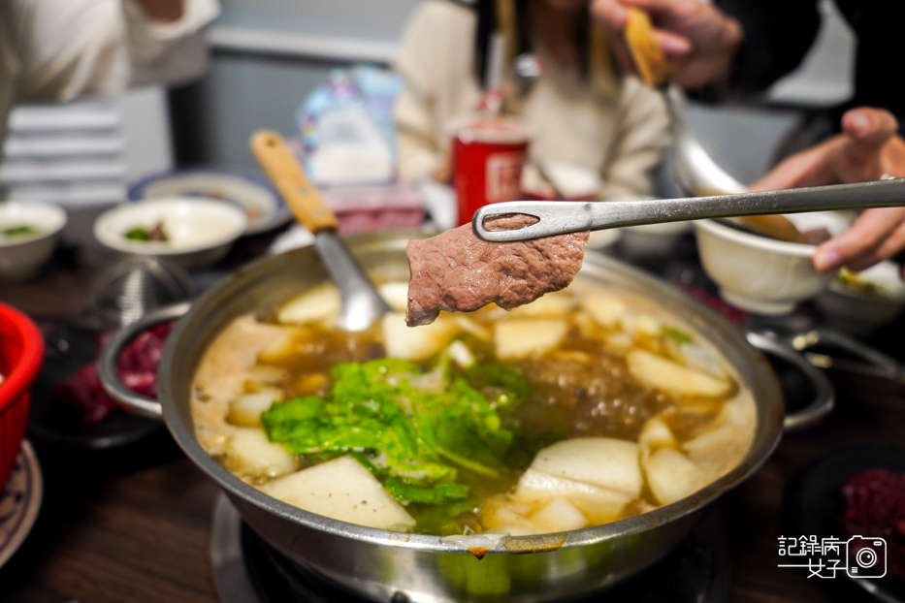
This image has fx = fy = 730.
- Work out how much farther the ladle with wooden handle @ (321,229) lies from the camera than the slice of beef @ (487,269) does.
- 165 mm
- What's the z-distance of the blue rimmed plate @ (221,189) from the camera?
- 815 mm
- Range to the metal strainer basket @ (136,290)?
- 543 mm
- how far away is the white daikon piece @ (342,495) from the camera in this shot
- 342 mm
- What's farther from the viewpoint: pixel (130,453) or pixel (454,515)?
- Pixel (130,453)
